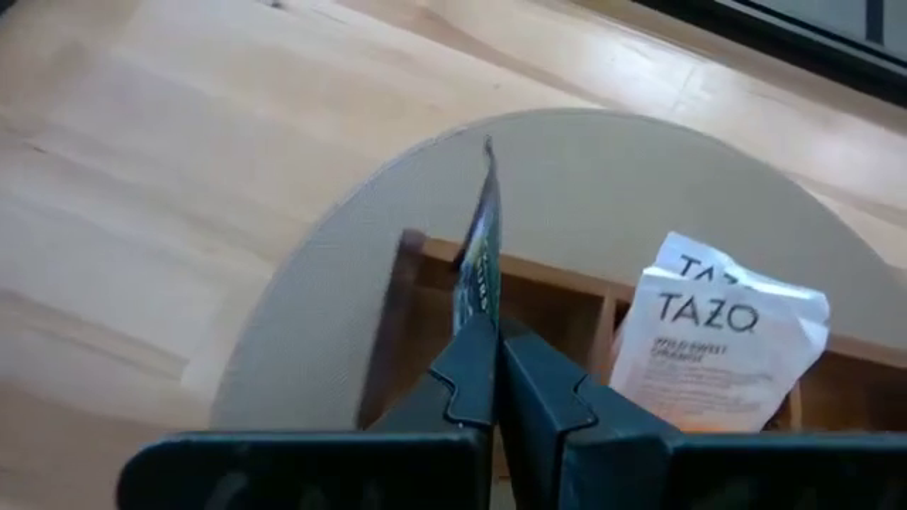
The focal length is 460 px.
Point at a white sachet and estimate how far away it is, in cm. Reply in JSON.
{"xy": [716, 337], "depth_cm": 16.2}
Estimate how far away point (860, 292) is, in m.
0.254
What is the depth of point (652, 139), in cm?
26.8
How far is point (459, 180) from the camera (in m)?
0.240
